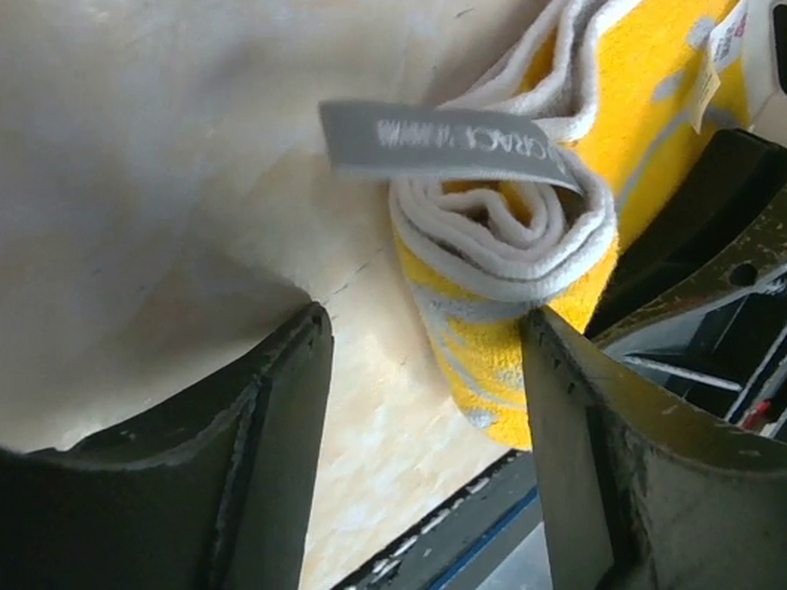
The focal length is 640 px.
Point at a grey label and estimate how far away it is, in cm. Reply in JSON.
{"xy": [388, 139], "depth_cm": 10.1}
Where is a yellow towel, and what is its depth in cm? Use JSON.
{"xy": [645, 43], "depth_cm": 17.4}
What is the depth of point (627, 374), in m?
0.101
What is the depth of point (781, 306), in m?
0.209
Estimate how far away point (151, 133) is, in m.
0.098
